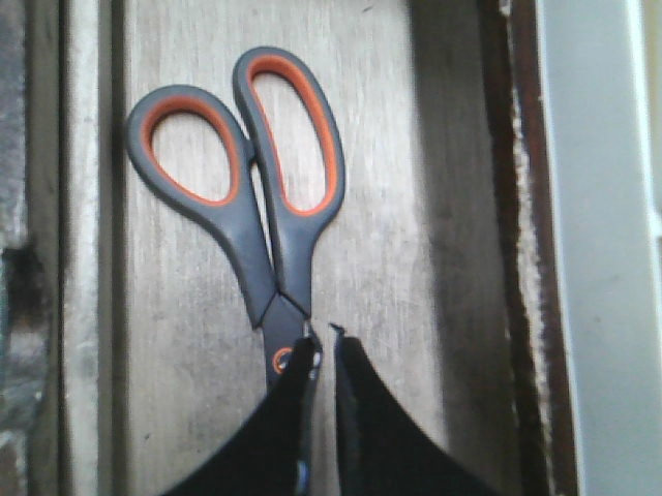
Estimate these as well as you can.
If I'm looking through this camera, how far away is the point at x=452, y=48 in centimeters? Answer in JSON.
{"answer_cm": 23.1}
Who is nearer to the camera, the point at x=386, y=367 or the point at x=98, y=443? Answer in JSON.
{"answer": "point at x=98, y=443"}
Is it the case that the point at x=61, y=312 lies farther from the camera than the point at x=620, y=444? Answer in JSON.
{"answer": true}
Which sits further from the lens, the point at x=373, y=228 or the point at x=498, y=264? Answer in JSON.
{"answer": "point at x=373, y=228"}
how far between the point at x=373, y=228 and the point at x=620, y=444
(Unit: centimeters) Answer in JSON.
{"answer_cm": 11.6}
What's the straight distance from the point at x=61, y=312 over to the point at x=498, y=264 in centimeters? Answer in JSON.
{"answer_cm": 12.2}
